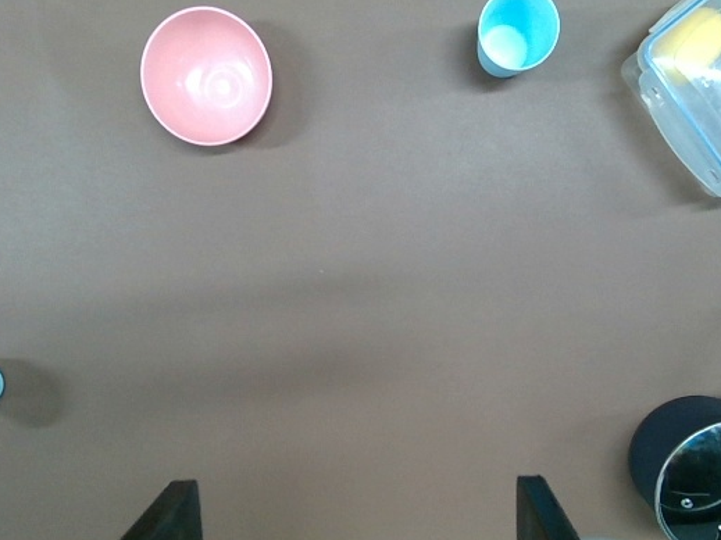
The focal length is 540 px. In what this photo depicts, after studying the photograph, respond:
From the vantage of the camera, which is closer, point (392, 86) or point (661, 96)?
point (661, 96)

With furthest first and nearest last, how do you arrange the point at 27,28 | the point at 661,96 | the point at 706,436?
1. the point at 27,28
2. the point at 706,436
3. the point at 661,96

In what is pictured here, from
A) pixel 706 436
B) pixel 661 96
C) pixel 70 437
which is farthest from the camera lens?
pixel 70 437

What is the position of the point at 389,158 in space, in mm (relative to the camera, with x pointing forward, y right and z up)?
(607, 33, 124)

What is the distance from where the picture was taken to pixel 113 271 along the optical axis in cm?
65.0

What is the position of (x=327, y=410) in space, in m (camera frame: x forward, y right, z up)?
(0.653, -0.040, -0.171)

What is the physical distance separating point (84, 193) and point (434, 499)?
1.823 ft

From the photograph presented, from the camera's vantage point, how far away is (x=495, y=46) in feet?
1.884

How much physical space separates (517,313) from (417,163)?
0.209 metres

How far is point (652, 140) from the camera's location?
581 millimetres

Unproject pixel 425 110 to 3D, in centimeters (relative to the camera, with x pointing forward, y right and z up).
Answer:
(59.7, 7.3, 17.6)

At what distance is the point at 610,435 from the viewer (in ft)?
2.070

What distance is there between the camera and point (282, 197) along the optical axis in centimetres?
62.2

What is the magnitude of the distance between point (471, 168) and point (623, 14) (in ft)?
0.750

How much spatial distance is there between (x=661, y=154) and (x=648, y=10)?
15.4 cm

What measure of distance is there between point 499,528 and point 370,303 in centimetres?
33.4

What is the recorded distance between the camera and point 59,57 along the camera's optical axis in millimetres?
620

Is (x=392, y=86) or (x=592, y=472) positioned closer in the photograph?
(x=392, y=86)

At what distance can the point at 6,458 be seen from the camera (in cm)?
69.5

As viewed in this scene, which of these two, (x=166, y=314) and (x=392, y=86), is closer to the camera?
(x=392, y=86)

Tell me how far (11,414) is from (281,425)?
13.26 inches

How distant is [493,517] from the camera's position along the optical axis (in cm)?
65.7

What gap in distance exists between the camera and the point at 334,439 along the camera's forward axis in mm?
658
